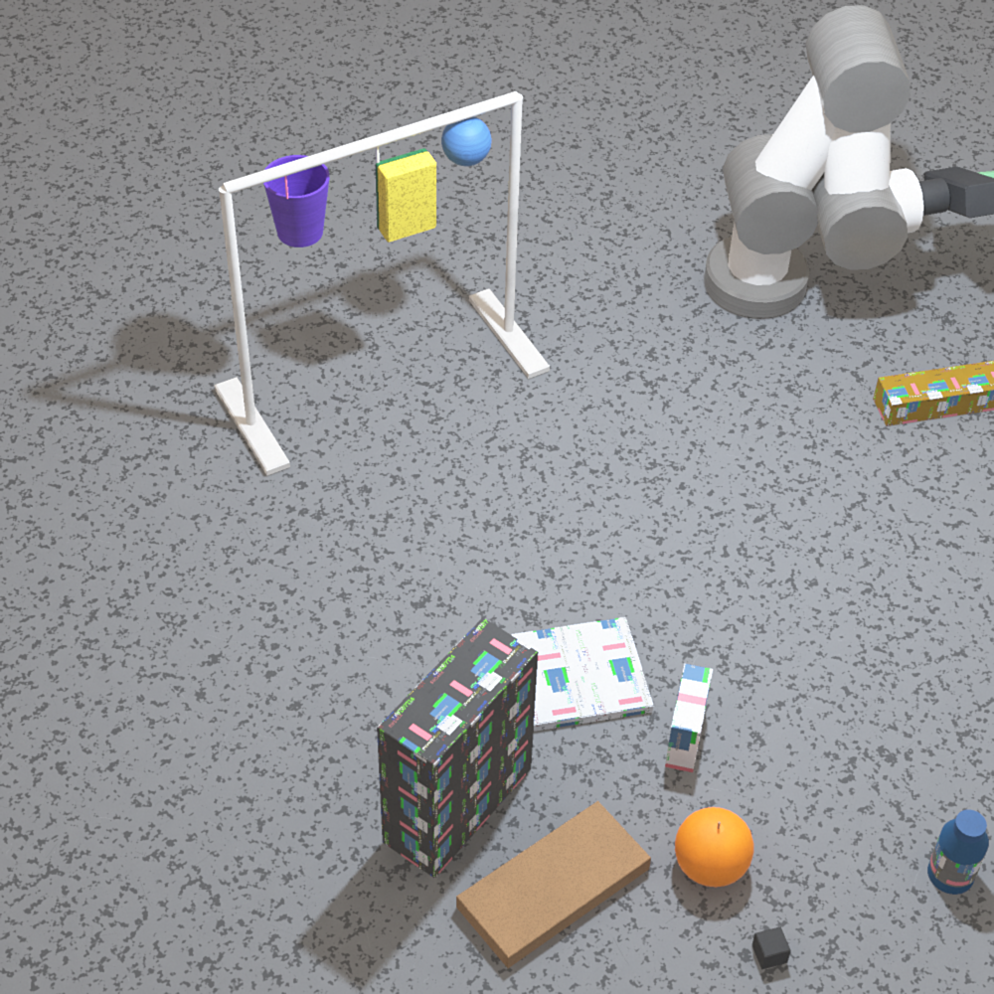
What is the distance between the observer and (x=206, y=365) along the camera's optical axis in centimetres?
235.1

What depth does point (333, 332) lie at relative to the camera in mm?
2395

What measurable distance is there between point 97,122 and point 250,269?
389mm

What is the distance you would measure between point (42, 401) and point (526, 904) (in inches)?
35.84

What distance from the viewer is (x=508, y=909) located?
183.6 centimetres

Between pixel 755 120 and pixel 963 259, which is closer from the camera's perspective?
pixel 963 259

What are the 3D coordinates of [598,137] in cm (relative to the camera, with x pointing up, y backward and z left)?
(51.1, -266.7, -14.5)

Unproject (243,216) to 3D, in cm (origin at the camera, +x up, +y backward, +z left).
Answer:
(38.0, -253.9, 34.4)

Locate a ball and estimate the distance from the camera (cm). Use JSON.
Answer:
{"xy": [466, 141], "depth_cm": 209.4}

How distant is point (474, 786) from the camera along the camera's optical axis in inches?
72.75

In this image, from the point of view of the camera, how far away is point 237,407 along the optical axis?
2289 mm

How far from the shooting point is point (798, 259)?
2.452m

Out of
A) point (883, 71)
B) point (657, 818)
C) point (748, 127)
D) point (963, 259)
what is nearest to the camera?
point (657, 818)

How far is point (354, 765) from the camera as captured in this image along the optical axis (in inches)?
77.48

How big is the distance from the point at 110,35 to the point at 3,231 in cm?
45.2

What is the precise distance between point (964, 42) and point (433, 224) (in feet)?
3.627

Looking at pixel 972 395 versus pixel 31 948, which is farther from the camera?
pixel 972 395

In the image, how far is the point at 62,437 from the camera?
2265 millimetres

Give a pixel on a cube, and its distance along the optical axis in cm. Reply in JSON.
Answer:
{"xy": [770, 947], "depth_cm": 181.0}
